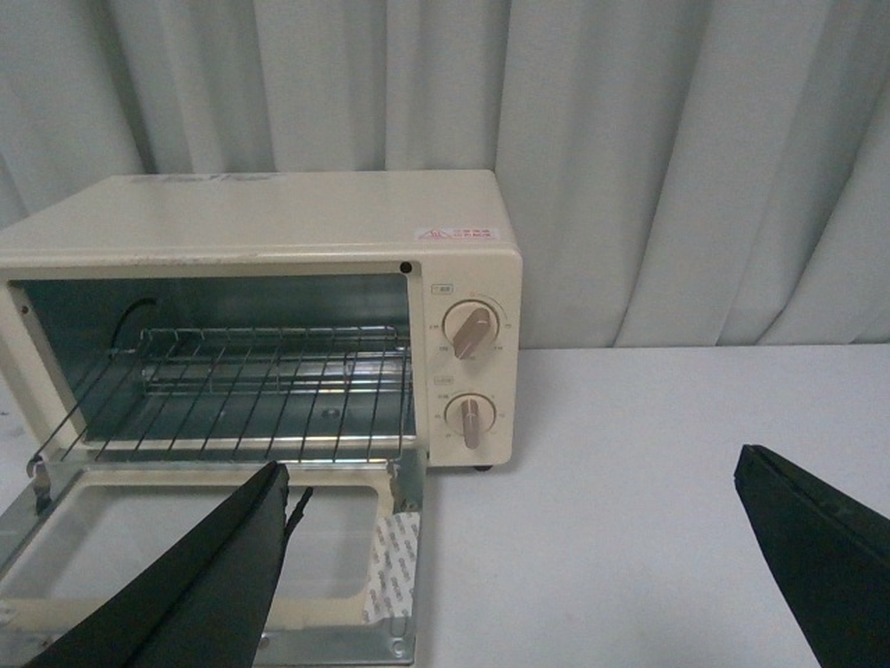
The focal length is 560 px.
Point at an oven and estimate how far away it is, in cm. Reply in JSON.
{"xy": [209, 327], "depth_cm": 51.2}
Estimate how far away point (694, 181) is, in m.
0.470
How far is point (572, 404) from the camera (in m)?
0.520
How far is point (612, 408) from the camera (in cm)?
51.4
